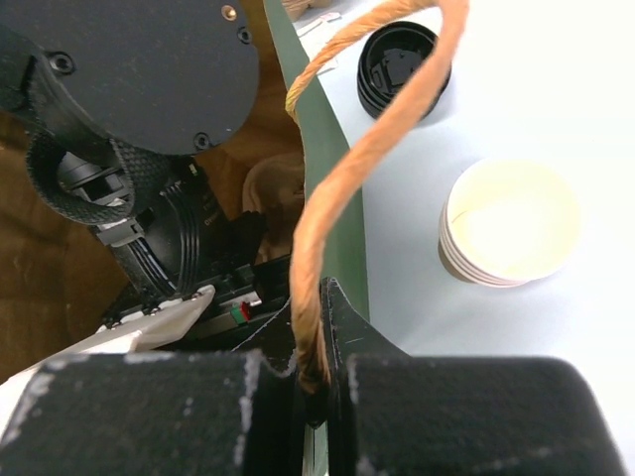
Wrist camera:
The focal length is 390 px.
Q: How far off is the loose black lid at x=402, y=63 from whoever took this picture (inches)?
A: Around 15.8 inches.
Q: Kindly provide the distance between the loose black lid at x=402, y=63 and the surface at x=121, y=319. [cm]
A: Around 36.0 centimeters.
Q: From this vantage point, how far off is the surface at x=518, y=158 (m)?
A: Around 0.267 meters.
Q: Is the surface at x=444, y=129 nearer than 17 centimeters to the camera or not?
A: No.
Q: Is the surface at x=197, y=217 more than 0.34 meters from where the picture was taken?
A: No.
